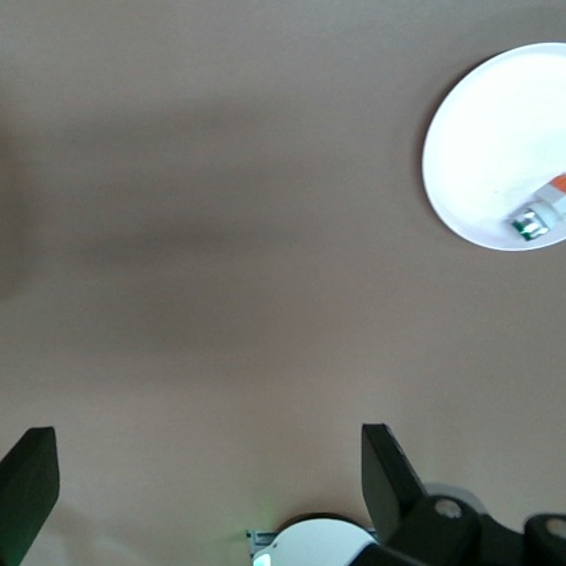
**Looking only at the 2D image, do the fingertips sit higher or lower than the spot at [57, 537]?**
Higher.

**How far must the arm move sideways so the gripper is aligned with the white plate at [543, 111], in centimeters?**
Right by 27.9 cm.

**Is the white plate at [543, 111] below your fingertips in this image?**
No.

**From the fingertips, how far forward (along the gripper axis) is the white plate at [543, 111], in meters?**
About 0.304 m.

